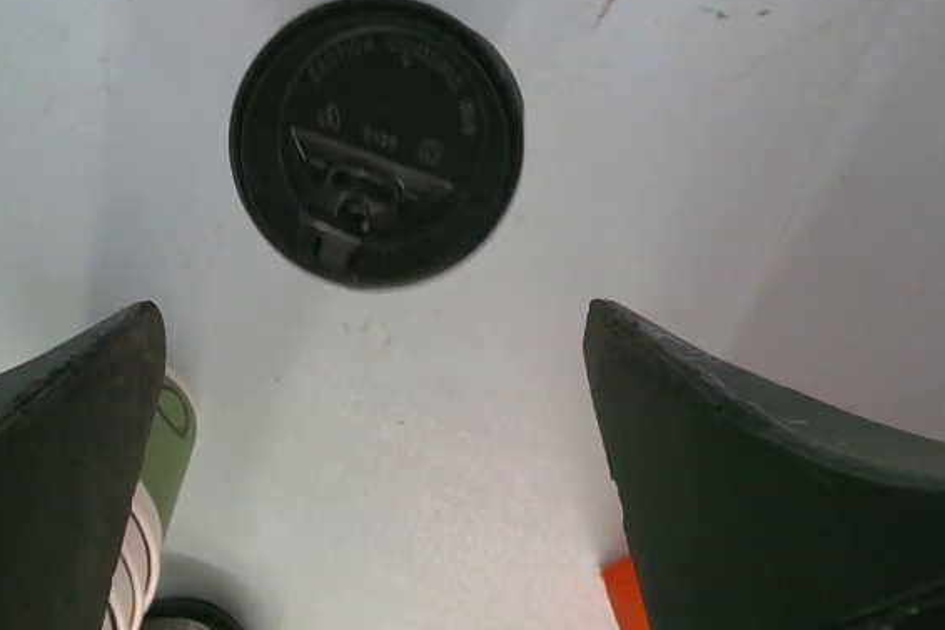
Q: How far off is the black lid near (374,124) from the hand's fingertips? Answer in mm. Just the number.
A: 77
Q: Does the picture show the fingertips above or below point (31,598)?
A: above
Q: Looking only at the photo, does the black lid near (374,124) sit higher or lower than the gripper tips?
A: higher
